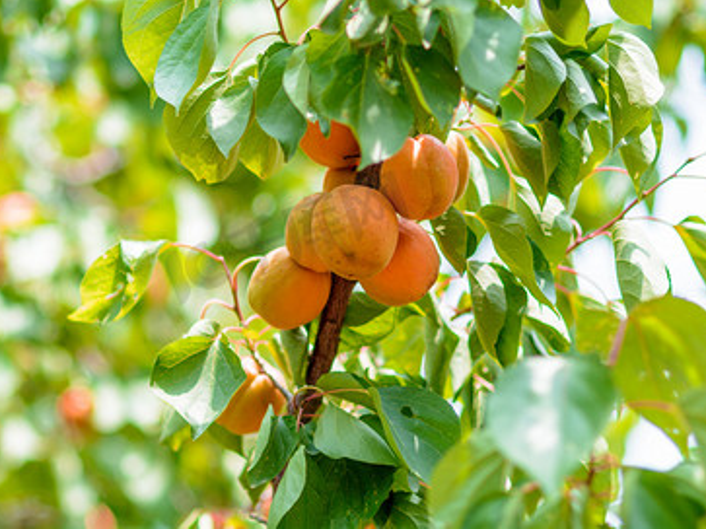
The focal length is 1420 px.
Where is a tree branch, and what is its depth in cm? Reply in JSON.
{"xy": [331, 317], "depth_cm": 80.4}
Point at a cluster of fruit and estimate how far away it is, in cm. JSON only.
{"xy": [360, 226], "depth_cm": 73.0}
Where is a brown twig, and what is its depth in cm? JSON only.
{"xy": [635, 203], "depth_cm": 80.6}
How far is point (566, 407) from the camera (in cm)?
55.6
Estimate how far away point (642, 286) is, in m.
0.763
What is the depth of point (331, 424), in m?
0.737
